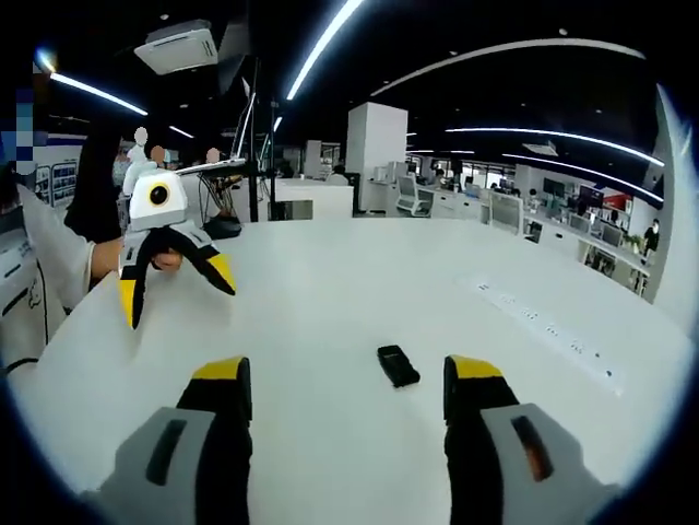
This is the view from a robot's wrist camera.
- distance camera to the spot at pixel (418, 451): 0.10 m.
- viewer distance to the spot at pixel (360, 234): 0.53 m.
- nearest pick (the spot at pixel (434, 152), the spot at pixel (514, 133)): The spot at pixel (514, 133).
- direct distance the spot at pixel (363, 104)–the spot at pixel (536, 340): 5.38 m.
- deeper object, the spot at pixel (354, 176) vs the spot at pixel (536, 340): The spot at pixel (354, 176).
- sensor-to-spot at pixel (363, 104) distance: 4.22 m.
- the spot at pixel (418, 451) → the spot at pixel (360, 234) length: 0.47 m.
